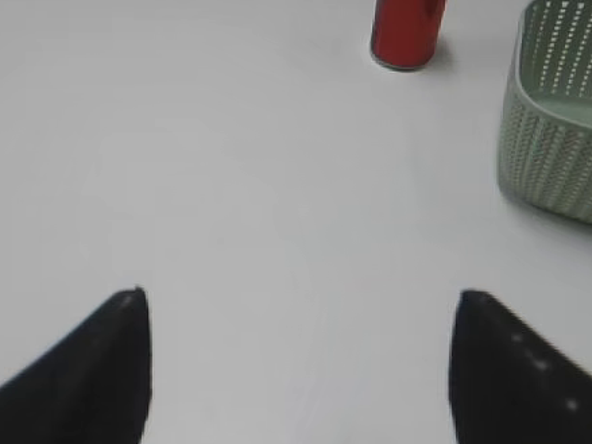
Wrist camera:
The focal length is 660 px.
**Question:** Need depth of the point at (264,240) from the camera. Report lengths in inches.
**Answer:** 16.1 in

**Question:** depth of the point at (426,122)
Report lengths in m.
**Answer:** 0.498 m

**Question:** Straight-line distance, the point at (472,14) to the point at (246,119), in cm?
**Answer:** 25.2 cm

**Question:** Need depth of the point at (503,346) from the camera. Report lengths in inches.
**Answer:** 3.8 in

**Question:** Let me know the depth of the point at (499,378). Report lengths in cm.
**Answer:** 9.7 cm

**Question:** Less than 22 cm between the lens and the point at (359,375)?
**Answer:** nope

